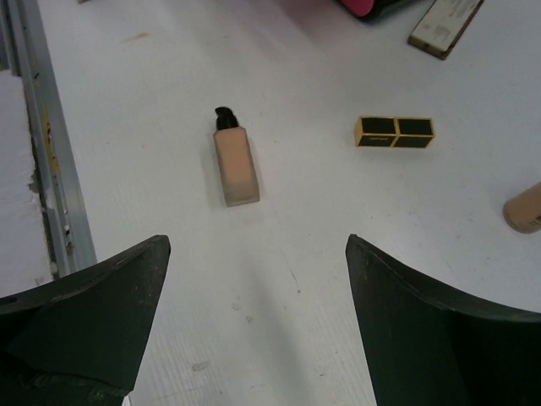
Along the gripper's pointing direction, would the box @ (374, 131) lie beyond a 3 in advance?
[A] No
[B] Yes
[B] Yes
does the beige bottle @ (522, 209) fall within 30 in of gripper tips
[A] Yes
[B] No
[A] Yes
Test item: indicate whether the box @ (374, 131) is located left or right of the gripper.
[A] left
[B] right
[B] right
